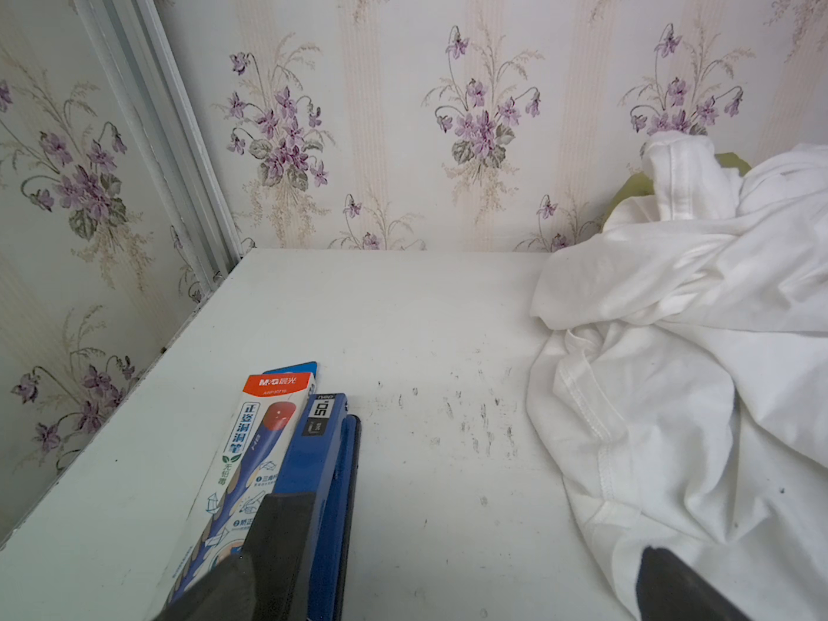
Q: Say the depth of the white cloth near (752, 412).
A: approximately 20.2 centimetres
Q: What's the lateral misalignment of the white cloth relative to the jaws?
A: right: 15.7 centimetres
